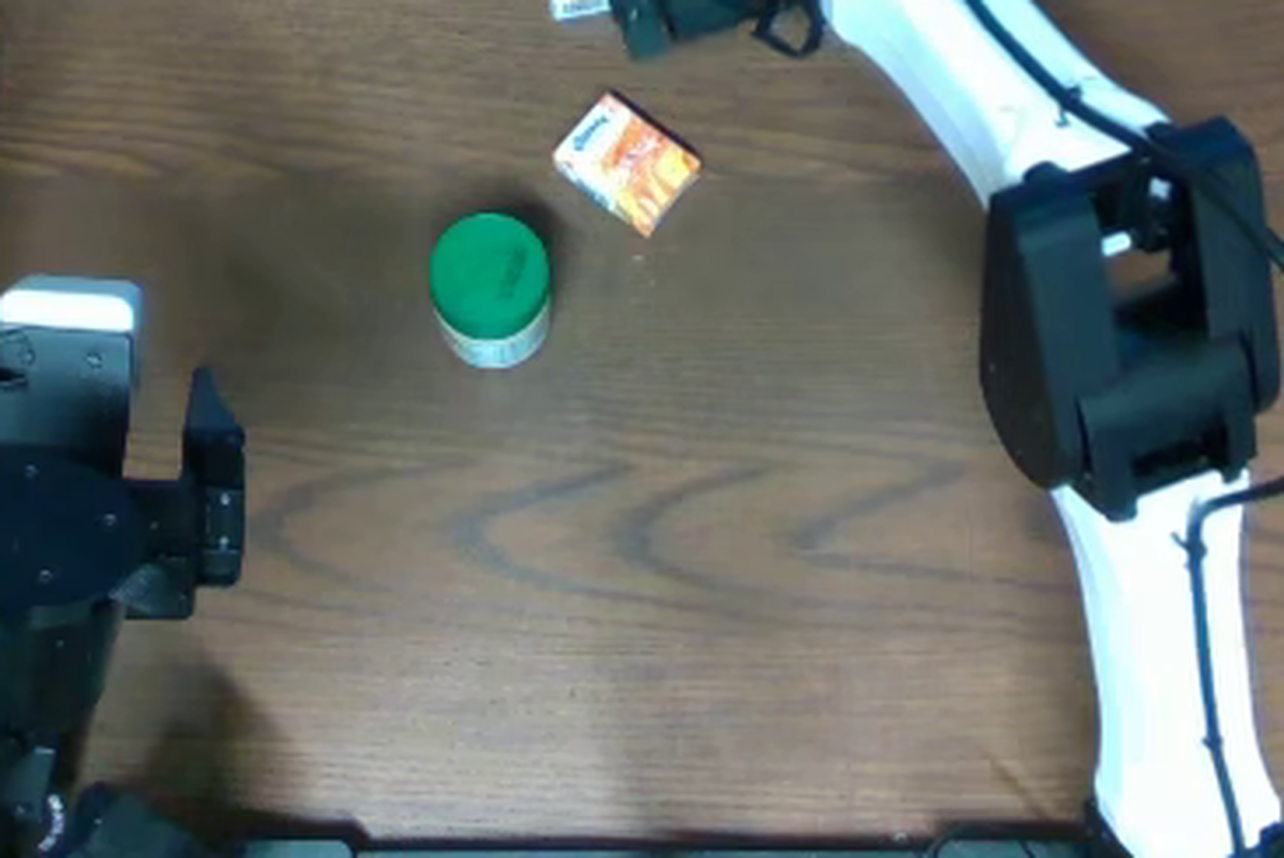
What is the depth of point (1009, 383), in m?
0.604
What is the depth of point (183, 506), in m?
0.540
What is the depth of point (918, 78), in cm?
65.2
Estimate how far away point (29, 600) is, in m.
0.410
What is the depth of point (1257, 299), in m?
0.570
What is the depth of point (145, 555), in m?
0.553
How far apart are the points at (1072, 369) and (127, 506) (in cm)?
32.3
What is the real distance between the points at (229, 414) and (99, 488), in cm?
13.2
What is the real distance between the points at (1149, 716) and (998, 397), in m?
0.147
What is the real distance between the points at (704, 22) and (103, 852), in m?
0.508
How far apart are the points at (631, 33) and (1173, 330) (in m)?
0.391
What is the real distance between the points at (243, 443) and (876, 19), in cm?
31.4
